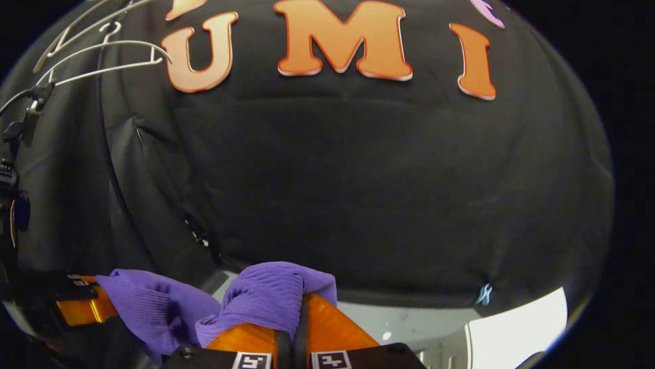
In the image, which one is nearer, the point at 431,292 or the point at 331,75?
the point at 331,75

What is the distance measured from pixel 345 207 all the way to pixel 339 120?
0.310 m

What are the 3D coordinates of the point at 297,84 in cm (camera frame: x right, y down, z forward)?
(-7.1, -32.0, 55.1)

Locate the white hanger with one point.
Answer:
[110,62]

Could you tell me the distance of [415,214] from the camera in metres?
0.686

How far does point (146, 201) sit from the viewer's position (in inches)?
24.08

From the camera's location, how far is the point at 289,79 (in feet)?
1.787

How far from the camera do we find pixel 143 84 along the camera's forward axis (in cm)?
50.0

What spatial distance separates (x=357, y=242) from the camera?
759 mm

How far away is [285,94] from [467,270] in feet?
3.536

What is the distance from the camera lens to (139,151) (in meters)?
0.591

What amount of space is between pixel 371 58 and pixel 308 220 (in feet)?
2.034

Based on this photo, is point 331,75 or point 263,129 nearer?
point 331,75

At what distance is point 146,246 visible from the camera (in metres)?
0.626

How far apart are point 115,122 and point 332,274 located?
1.124m

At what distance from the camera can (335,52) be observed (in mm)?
501

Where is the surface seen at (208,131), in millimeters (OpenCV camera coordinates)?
(-385, -209, 627)
